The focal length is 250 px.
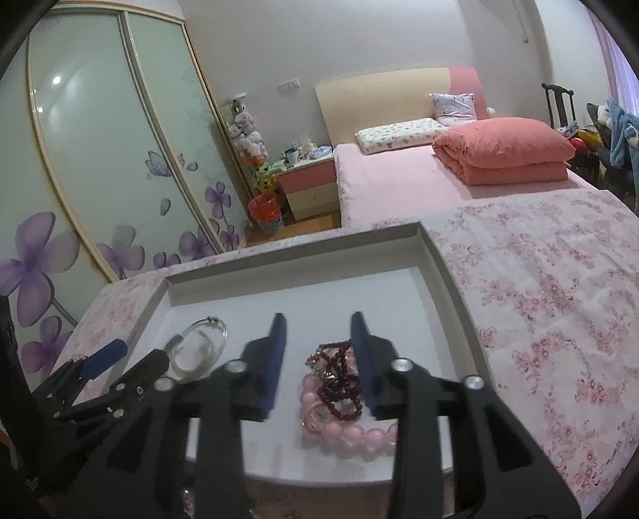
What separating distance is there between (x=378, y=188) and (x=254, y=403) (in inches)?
45.83

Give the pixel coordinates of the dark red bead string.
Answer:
(338,385)

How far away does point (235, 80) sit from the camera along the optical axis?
5.358ft

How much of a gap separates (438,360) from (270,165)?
2165 mm

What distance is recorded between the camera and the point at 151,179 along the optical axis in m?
1.100

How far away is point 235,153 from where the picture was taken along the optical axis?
6.681 ft

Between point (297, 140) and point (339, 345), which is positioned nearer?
point (339, 345)

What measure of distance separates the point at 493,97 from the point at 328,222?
2048mm

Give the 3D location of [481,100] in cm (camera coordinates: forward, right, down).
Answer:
(146.4, 145.0, -142.6)

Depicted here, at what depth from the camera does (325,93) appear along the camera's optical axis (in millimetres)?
1677

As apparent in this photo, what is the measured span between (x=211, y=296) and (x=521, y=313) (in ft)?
1.073

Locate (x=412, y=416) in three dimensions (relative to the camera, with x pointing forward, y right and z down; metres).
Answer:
(0.054, 0.026, 0.043)

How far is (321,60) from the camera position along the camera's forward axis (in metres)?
1.531

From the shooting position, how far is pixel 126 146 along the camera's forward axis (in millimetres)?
902

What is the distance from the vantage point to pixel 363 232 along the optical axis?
240mm

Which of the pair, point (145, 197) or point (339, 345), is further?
point (145, 197)

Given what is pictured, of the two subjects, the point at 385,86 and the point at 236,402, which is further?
the point at 385,86

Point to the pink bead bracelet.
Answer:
[343,429]

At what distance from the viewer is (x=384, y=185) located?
3.685 feet
